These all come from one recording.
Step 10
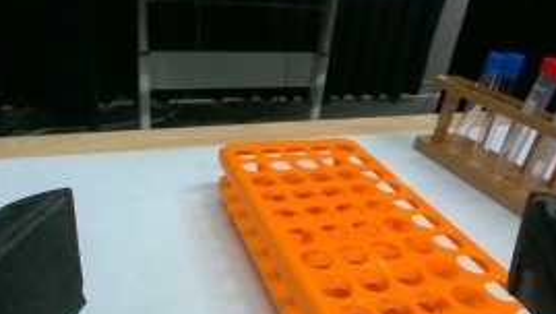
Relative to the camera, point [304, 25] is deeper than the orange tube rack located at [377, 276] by 202.8 centimeters.
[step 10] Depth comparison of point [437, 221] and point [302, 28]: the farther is point [302, 28].
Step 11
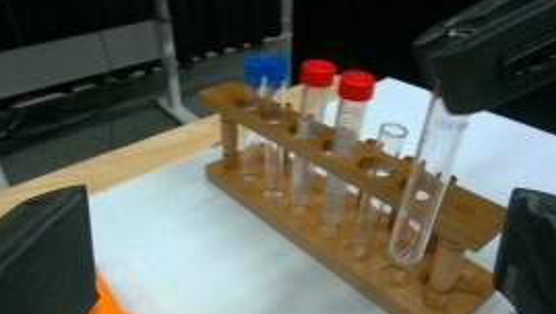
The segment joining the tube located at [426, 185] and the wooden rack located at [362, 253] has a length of 13.8 centimeters.
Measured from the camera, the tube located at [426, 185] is 18.2 centimeters away.
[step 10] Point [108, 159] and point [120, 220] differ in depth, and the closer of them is point [120, 220].
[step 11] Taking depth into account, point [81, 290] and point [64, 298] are 0.6 centimeters apart.
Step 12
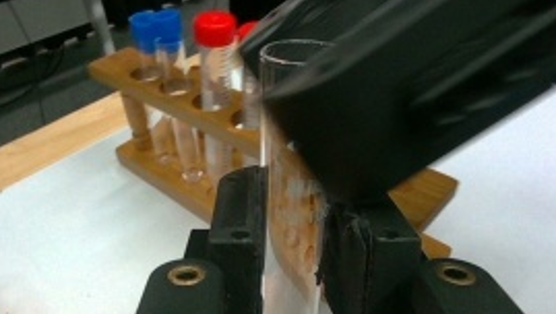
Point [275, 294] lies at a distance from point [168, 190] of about 23.7 centimeters.
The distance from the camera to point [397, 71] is 6.5 centimeters.
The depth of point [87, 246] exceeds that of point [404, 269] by 20.8 centimeters.
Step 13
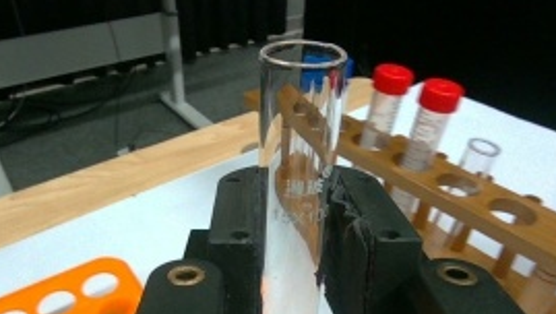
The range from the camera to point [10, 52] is 143.8 centimeters.
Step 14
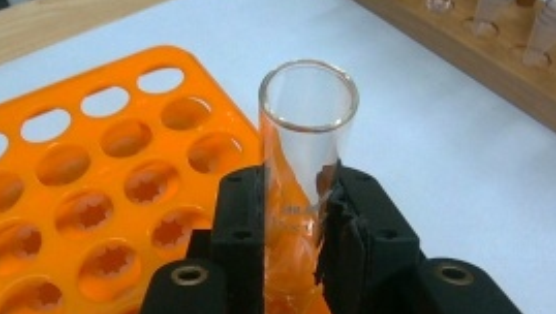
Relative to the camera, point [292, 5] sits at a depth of 29.2 centimeters.
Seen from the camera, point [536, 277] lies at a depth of 17.3 centimeters.
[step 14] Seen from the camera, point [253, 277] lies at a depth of 7.4 centimeters.
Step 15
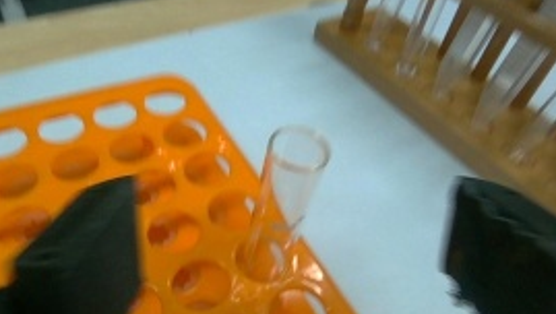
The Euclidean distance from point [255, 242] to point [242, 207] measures 3.2 centimeters.
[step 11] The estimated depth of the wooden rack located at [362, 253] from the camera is 30.8 centimeters.
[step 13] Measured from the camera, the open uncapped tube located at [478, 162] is 23.8 centimeters away.
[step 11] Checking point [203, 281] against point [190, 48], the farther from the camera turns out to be point [190, 48].
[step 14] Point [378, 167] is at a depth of 20.7 centimeters.
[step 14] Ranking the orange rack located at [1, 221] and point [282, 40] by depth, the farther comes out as point [282, 40].
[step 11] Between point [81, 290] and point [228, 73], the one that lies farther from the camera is point [228, 73].
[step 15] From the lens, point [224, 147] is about 18.3 centimeters away.
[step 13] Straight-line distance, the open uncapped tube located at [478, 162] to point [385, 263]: 18.5 centimeters.
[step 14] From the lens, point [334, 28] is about 27.7 centimeters away.
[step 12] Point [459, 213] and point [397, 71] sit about 25.8 centimeters from each other.
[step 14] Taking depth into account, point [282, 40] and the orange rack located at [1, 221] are 18.5 centimeters apart.
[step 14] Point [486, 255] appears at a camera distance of 17.9 centimeters.
